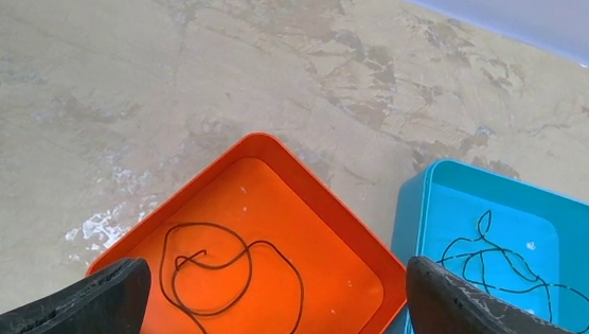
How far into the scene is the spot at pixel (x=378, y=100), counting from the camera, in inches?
~19.0 in
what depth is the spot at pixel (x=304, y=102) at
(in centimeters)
~45.9 cm
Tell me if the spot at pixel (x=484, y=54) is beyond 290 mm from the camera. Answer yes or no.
yes
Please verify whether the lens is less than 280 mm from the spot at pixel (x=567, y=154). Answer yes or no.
no
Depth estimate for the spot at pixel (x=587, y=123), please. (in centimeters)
~54.1 cm
